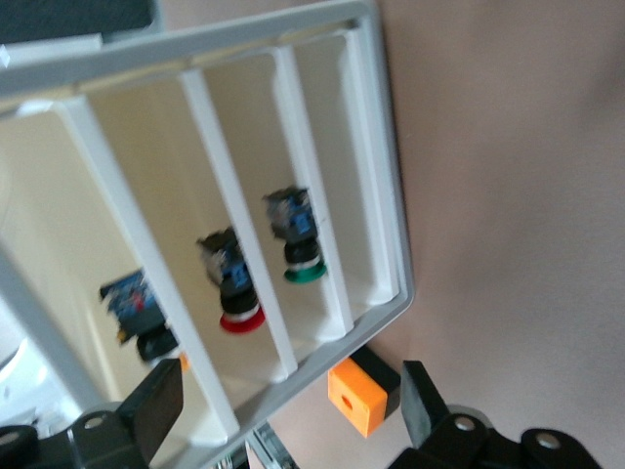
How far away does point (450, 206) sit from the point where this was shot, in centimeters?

I'd estimate 31.3 centimeters.

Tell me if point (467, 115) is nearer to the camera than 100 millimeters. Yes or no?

no

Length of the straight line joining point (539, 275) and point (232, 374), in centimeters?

I'd say 25.4 centimeters.

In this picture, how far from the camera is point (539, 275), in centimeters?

Close to 27.4 centimeters.

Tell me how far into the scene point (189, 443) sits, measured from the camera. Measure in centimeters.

The depth is 28.8 centimeters.

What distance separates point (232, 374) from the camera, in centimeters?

Roughly 31.9 centimeters from the viewpoint.

